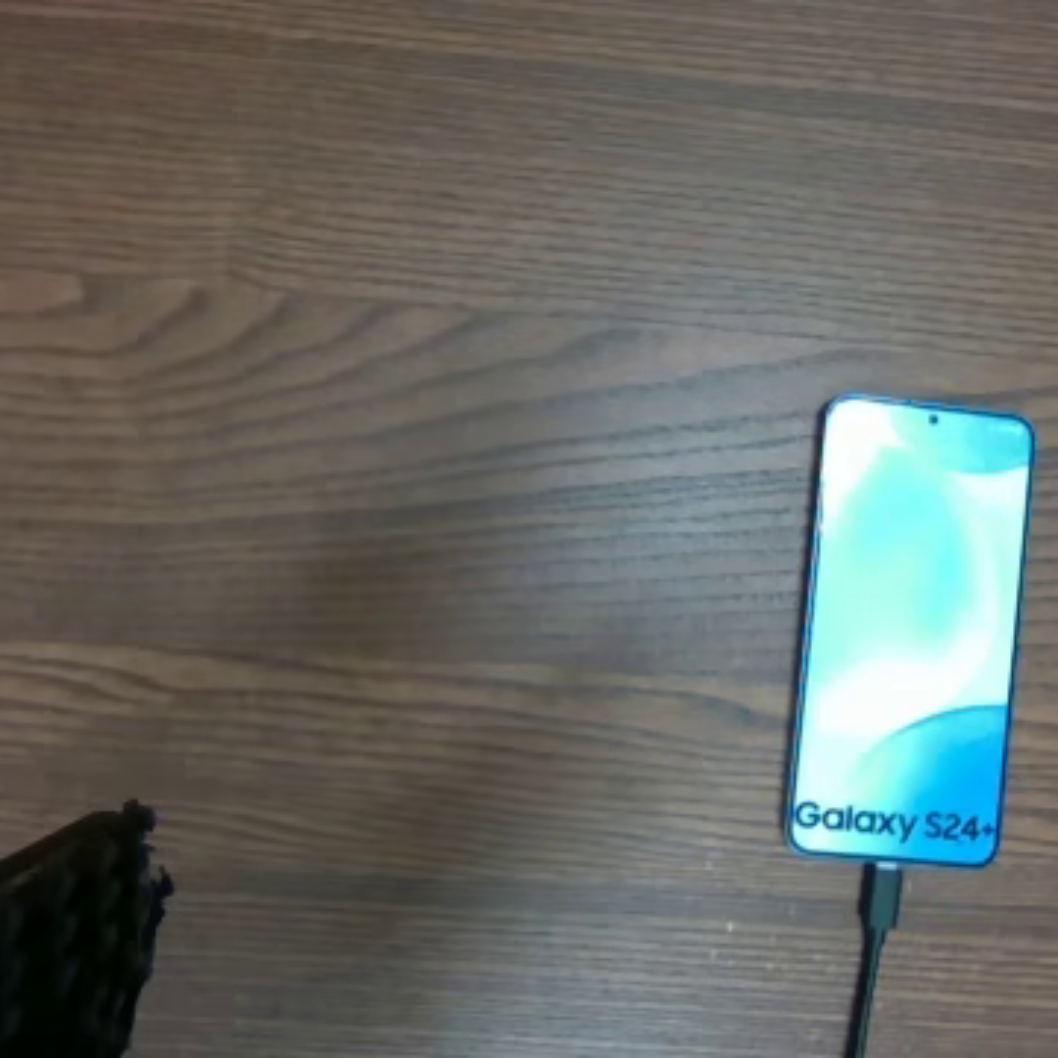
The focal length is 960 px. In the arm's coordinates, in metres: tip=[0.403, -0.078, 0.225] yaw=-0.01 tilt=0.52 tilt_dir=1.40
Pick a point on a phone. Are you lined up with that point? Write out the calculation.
Phone: at (924, 468)
Spot straight below the gripper: (542, 665)
Error right in the picture ≈ 0.129 m
Error up in the picture ≈ 0.069 m
Picture right, in the arm's axes = (cos(yaw), sin(yaw)) = (cos(-0.01), sin(-0.01)) = (1.000, -0.010)
Picture up, in the arm's axes = (-sin(yaw), cos(yaw)) = (0.010, 1.000)
Move = error right × picture right + error up × picture up = 0.129 × (1.000, -0.010) + 0.069 × (0.010, 1.000) = (0.130, 0.068) m
New position = tip + move = (0.403, -0.078) + (0.130, 0.068) = (0.533, -0.010) m
Distance to move = √(0.130² + 0.068²) = 0.147 m
Lined up (within 0.02 m)? 0.147 ≥ 0.02, so no
